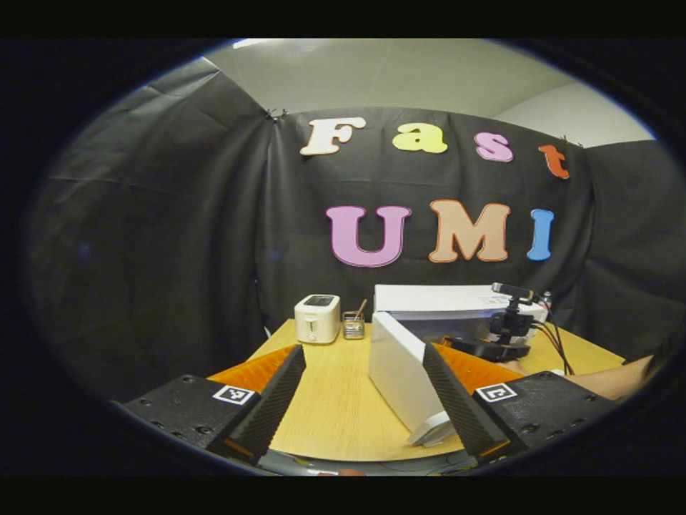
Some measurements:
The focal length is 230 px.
please estimate depth for the tabletop at (335, 400)
Give it in cm. Number only.
43.0
please estimate depth for pixel (554, 285)
Give it in cm. Number only.
65.5
please estimate depth for pixel (185, 265)
Give it in cm. Number only.
60.2
please estimate depth for pixel (310, 352)
Give it in cm. Number only.
66.2
please estimate depth for pixel (511, 252)
Give it in cm. Number only.
76.9
please estimate depth for pixel (429, 139)
Give it in cm. Number only.
78.4
Is pixel (481, 390) located more distant from the camera compared to pixel (480, 195)?
No
